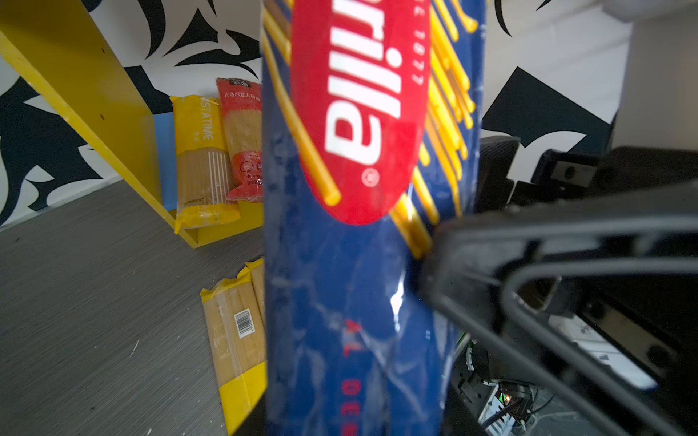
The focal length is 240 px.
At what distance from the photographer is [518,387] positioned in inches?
16.99

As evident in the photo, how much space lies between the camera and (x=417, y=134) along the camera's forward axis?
0.054m

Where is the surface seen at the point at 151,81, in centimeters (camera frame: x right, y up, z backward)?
(-42.4, 24.1, -49.4)

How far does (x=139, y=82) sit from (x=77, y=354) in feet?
1.502

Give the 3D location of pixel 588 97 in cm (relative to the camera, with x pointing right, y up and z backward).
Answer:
(38.0, 17.1, -40.0)

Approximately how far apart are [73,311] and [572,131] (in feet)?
2.983

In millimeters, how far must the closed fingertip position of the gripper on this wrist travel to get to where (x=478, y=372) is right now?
459

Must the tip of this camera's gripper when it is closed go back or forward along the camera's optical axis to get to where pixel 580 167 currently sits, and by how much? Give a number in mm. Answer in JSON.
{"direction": "forward", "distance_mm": 18}

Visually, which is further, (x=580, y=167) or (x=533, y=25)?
(x=533, y=25)

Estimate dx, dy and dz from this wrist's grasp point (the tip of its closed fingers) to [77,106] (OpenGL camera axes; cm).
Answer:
(-27.1, 14.2, -14.0)

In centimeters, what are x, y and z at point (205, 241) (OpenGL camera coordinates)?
(-30.7, -6.2, -48.8)

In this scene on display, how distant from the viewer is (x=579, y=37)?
37.5 centimetres

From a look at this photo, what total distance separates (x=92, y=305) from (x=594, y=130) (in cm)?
90.1

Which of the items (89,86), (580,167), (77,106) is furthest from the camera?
(89,86)

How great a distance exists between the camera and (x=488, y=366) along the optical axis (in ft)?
1.397

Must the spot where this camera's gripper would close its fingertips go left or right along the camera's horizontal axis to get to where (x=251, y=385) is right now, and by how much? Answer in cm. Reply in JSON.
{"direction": "left", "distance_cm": 16.4}

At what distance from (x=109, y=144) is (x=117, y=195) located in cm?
34.0

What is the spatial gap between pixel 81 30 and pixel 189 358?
444 millimetres

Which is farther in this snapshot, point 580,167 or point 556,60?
point 556,60

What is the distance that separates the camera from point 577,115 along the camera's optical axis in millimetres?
424

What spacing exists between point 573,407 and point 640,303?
6.8 centimetres

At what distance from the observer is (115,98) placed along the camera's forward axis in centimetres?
32.2

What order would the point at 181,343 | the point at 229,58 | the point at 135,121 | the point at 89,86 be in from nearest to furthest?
the point at 89,86
the point at 135,121
the point at 181,343
the point at 229,58

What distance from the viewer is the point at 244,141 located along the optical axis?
40.1 centimetres

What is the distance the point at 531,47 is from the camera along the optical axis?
16.66 inches

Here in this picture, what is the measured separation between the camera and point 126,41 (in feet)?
1.425

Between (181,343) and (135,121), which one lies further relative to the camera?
(181,343)
